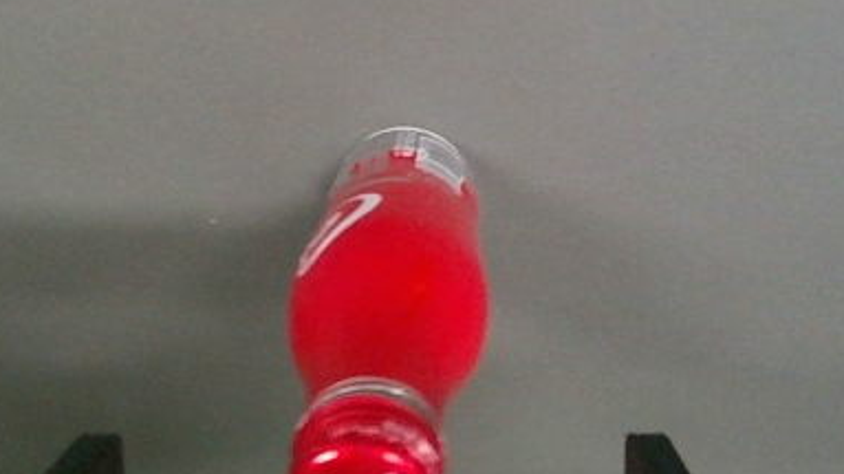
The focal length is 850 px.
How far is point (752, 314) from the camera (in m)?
0.339
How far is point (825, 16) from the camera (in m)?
0.309
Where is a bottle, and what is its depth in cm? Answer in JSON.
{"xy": [391, 278], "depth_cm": 18.3}
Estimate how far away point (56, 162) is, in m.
0.319
